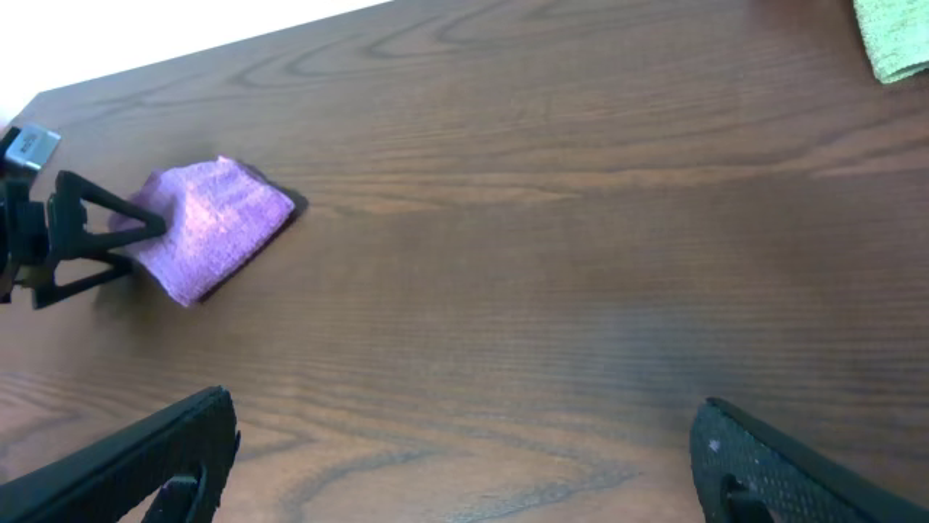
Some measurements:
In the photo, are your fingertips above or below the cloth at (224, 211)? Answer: below
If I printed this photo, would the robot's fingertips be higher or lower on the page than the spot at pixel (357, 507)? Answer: higher
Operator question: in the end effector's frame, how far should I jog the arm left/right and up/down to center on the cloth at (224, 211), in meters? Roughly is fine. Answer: 0.20 meters left, 0.06 meters down
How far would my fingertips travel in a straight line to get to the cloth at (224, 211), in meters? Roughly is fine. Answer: 0.37 meters
